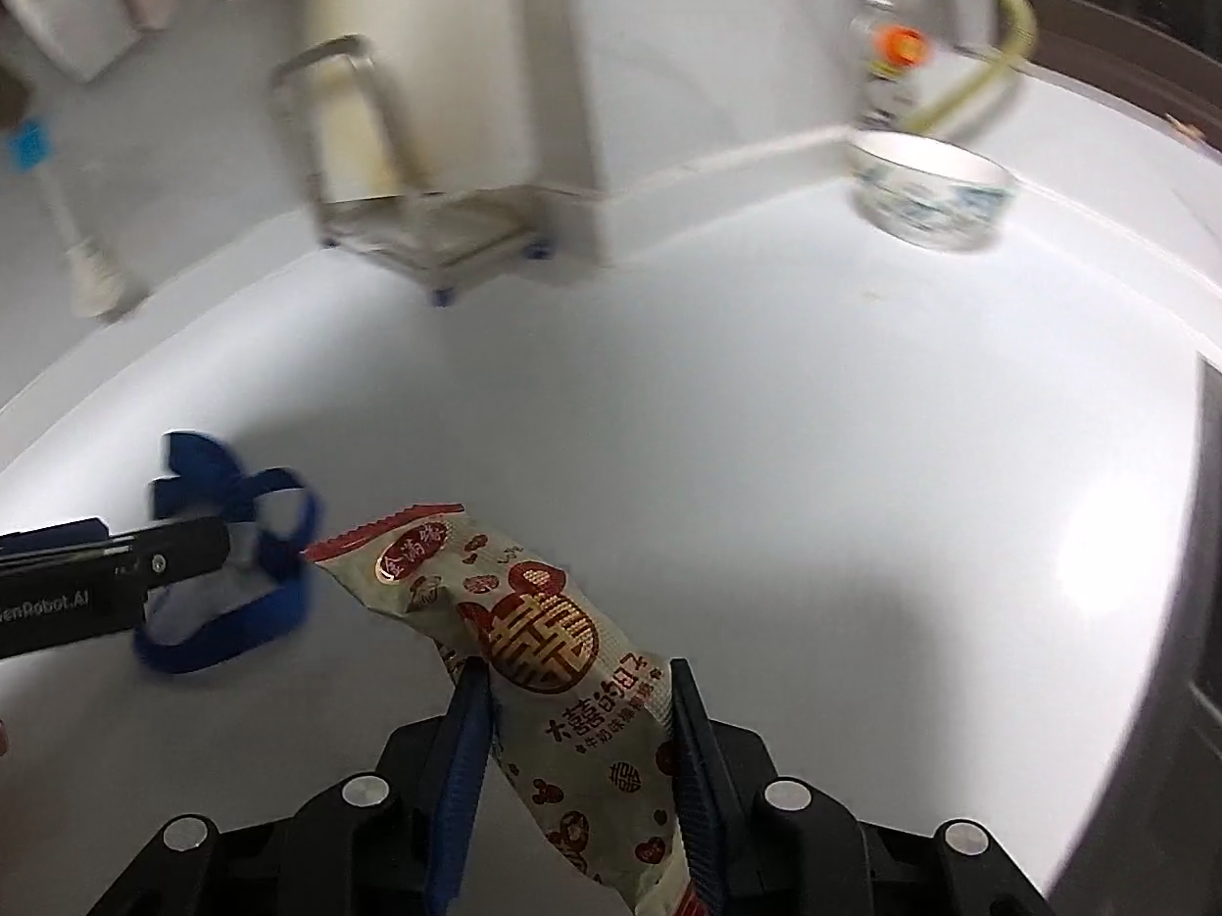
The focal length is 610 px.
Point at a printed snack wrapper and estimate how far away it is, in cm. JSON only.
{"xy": [584, 747], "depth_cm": 11.0}
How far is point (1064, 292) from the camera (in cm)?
27.5
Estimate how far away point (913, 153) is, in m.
0.32
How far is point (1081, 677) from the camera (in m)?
0.14
